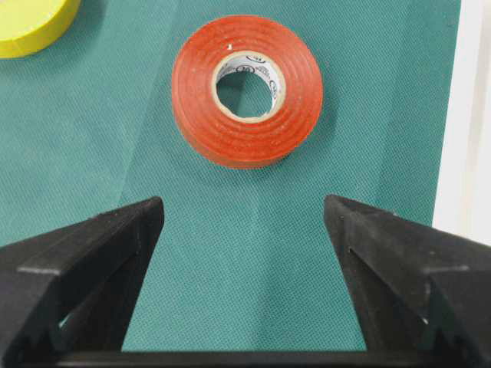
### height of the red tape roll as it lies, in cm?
2

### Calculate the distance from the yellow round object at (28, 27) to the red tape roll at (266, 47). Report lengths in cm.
11

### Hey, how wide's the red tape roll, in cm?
7

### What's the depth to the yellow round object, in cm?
23

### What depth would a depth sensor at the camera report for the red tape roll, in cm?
24

